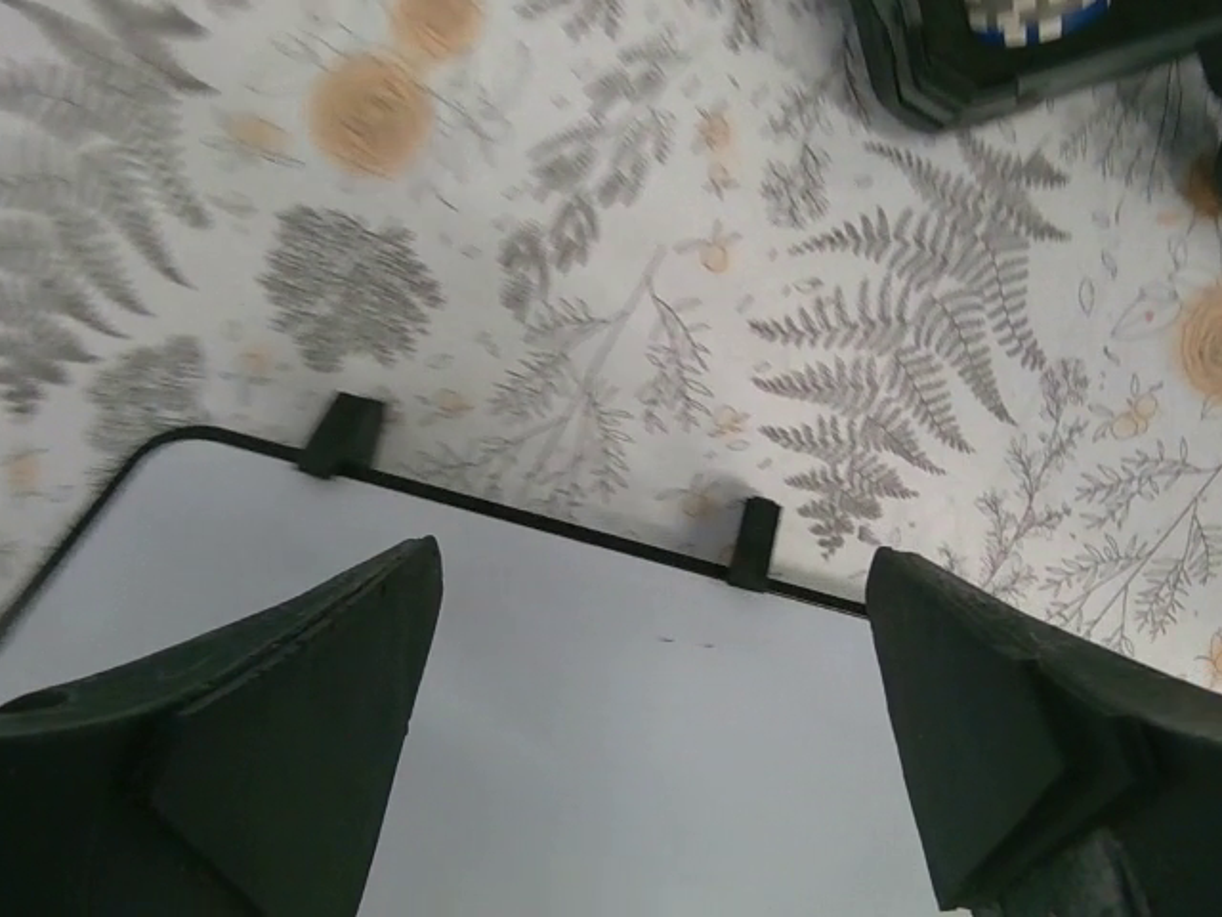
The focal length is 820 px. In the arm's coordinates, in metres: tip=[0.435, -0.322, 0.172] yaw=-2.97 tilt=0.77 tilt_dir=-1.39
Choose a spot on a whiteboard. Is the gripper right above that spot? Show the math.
Whiteboard: at (648, 768)
Where the gripper would land: (656, 475)
Gap right in the picture ≈ -0.003 m
Gap up in the picture ≈ -0.105 m
Picture right, in the arm's axes = (cos(yaw), sin(yaw)) = (cos(-2.97), sin(-2.97)) = (-0.985, -0.171)
Picture up, in the arm's axes = (-sin(yaw), cos(yaw)) = (0.171, -0.985)
Move = gap right · picture right + gap up · picture up = -0.003 · (-0.985, -0.171) + (-0.105) · (0.171, -0.985) = (-0.015, 0.104) m
Target = tip + move = (0.435, -0.322) + (-0.015, 0.104) = (0.420, -0.218) m
Distance to move = √((-0.015)² + 0.104²) = 0.105 m
Lined up (within 0.02 m)? 0.105 ≥ 0.02, so no
